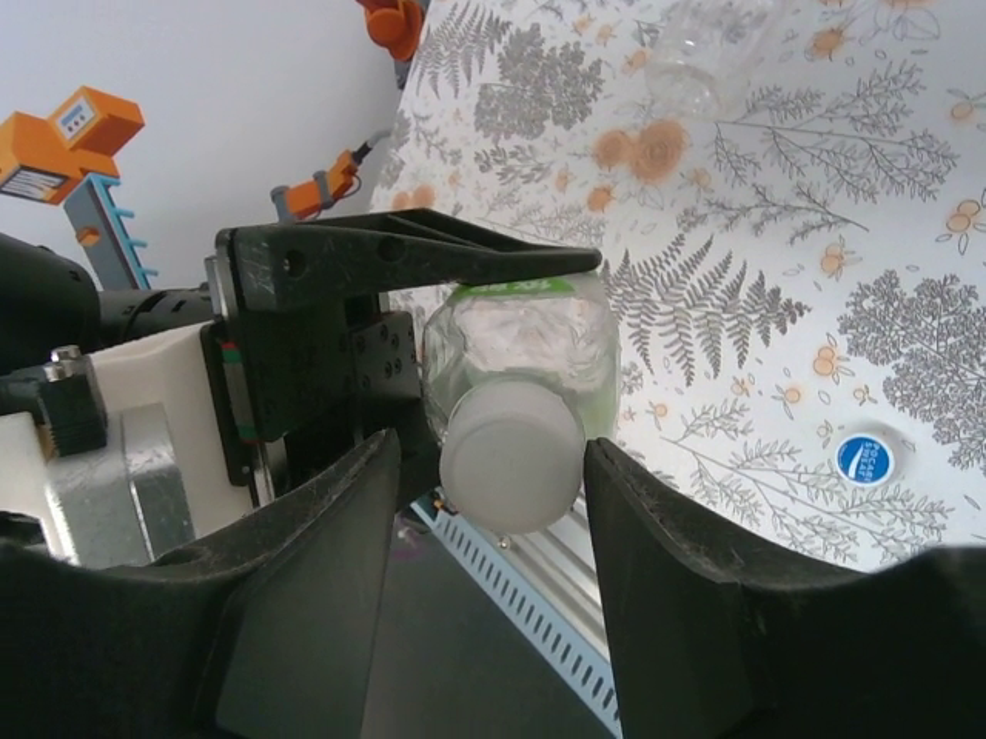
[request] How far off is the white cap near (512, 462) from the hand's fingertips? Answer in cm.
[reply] I estimate 1.9 cm.
